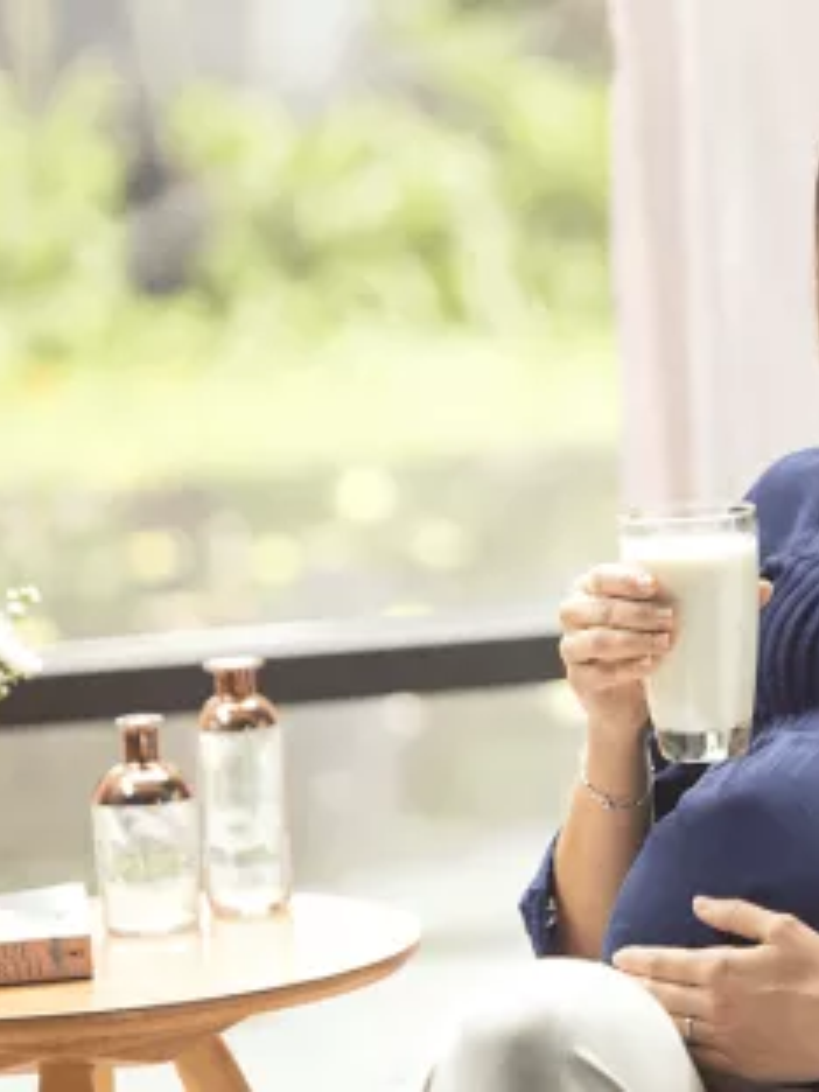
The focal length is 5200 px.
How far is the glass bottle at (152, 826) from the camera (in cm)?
428.6
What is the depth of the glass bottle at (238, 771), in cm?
442.7
